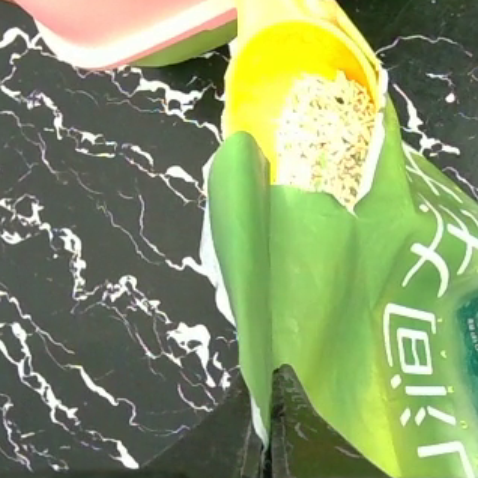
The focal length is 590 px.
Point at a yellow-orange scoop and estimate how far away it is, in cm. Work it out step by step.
Position in the image: (292, 33)
Opposite edges: (227, 89), (337, 6)
Size in pixels = sqrt((337 - 227)^2 + (89 - 6)^2) = 138 px
True size: about 4.7 cm
Distance from the camera = focal length * true size / size in pixels = 590 * 4.7 / 138 = 20.1 cm
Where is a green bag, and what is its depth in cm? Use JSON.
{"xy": [402, 304], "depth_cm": 20.0}
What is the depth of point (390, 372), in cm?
19.5
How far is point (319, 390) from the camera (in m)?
0.160
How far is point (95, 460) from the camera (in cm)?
51.4
